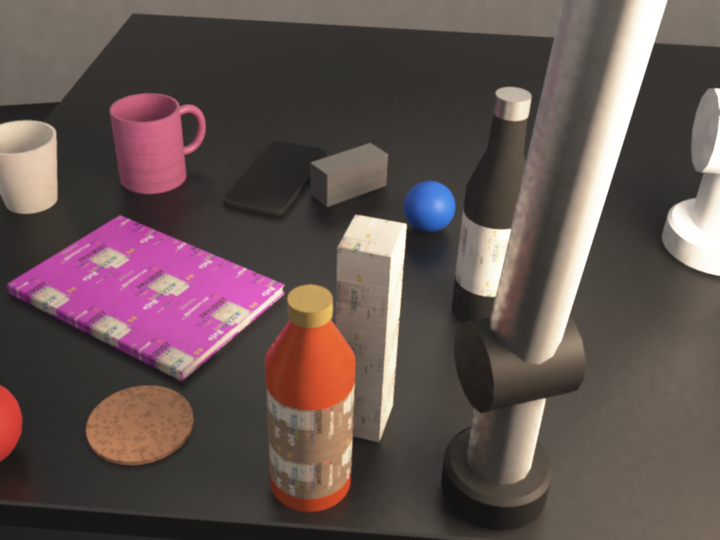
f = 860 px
**What's the depth of the ball at (429,206) in this frame? No need to be exact. Answer in a sentence.**
The z-distance from the camera to the ball at (429,206) is 93 centimetres.

**What's the depth of the surface at (274,427) in this frame? No need to be exact. Answer in a sentence.**
The z-distance from the camera to the surface at (274,427) is 62 centimetres.

**What's the depth of the cup at (28,169) in this frame? No need to be exact. Answer in a sentence.**
The z-distance from the camera to the cup at (28,169) is 93 centimetres.

**What's the depth of the mug at (152,142) in this frame? No need to be exact. Answer in a sentence.**
The z-distance from the camera to the mug at (152,142) is 98 centimetres.

**What's the depth of the book at (148,295) in this frame? No need to be exact. Answer in a sentence.**
The z-distance from the camera to the book at (148,295) is 84 centimetres.

**What's the depth of the surface at (61,88) in this frame? No need to be exact. Answer in a sentence.**
The z-distance from the camera to the surface at (61,88) is 329 centimetres.

**From the mug at (152,142), how far is the ball at (429,206)? No need to be exact. Answer in a sentence.**
The segment joining the mug at (152,142) and the ball at (429,206) has a length of 32 centimetres.

**What's the distance from my viewpoint to the surface at (358,272)? No need to be exact. Answer in a sentence.**
Looking through the camera, the surface at (358,272) is about 62 centimetres away.

